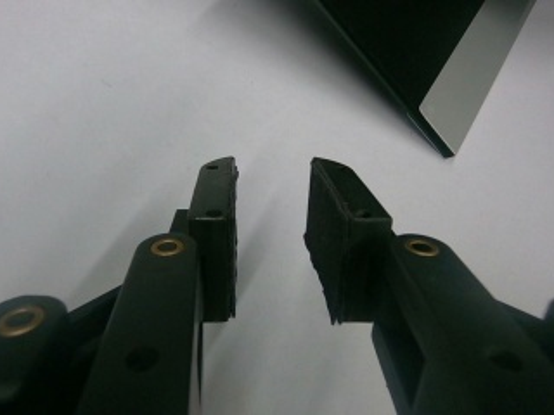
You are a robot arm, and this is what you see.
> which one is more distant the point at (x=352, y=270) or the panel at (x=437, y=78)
The panel at (x=437, y=78)
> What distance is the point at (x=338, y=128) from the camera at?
Approx. 0.166 m
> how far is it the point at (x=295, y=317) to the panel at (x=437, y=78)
Approx. 0.140 m
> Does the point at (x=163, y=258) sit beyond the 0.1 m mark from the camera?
No
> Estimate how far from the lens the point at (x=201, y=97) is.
Approx. 0.152 m
